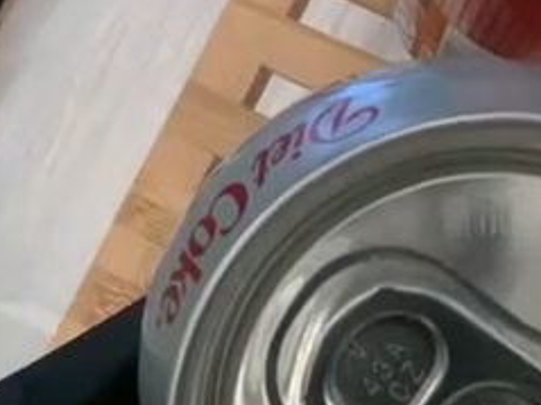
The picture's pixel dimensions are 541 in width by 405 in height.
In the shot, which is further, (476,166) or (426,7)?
(426,7)

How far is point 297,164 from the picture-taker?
0.227 feet

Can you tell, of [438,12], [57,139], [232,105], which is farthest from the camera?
[57,139]

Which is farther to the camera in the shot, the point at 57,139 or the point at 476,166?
the point at 57,139

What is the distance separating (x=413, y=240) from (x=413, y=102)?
13 mm

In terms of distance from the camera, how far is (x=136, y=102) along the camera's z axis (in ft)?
1.200

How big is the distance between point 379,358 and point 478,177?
0.019 meters

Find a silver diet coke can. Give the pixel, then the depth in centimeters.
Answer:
(483, 378), 6.5 centimeters

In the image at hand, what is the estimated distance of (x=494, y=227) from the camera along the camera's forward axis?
0.066 m

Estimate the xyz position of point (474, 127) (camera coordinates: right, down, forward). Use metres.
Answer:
(0.018, -0.007, 0.064)

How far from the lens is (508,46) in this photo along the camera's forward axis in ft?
0.430

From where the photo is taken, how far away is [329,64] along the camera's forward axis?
19.1 centimetres

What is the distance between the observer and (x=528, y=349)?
65 mm

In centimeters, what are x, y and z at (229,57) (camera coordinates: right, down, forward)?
(-1.0, -3.8, 19.4)

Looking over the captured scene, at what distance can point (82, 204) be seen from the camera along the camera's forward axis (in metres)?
0.362

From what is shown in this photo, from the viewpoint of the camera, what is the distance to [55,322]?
356mm

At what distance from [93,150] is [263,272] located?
1.022 ft

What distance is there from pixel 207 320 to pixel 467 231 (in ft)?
0.082
